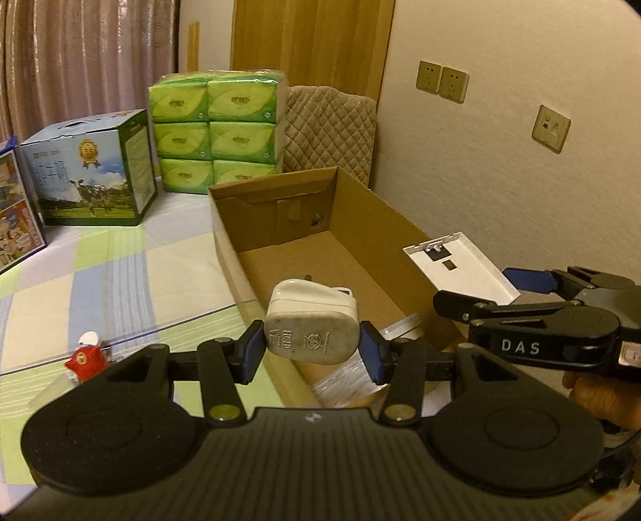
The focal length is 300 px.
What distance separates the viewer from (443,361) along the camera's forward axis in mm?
89

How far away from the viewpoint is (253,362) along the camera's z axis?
0.116m

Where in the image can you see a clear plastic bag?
[347,381]

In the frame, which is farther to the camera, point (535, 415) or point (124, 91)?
point (124, 91)

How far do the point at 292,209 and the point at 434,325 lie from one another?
27.5cm

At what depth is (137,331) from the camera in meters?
0.344

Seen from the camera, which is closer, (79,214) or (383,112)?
(79,214)

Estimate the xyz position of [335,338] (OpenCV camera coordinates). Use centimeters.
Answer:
(1.1, 3.9, 13.6)

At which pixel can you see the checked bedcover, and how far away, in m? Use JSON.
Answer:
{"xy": [100, 273], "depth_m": 0.406}

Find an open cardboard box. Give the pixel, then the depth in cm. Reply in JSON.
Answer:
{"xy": [280, 216], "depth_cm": 47.1}

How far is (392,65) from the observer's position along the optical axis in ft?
2.596

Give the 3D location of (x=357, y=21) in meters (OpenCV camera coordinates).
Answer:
(0.126, -0.666, 0.658)

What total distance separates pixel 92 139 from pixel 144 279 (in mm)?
262

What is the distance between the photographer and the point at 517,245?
64.3cm

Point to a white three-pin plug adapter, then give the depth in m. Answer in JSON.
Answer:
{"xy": [310, 320], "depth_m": 0.135}

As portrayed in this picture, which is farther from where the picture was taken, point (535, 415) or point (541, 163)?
point (541, 163)

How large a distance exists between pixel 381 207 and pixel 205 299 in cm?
27.9

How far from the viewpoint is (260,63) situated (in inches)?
24.31

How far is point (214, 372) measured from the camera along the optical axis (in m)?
0.077

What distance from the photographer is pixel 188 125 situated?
0.506 meters

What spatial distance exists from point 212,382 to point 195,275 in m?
0.394
